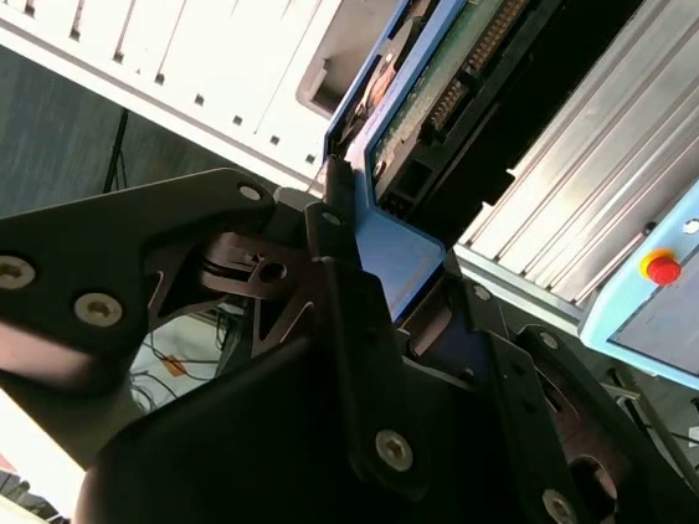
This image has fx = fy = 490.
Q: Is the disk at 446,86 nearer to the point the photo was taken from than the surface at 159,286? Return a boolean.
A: False
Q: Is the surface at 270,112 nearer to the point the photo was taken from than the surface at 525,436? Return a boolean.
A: False
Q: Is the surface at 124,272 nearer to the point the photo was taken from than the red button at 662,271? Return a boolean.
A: True
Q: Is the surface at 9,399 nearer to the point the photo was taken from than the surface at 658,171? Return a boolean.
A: True
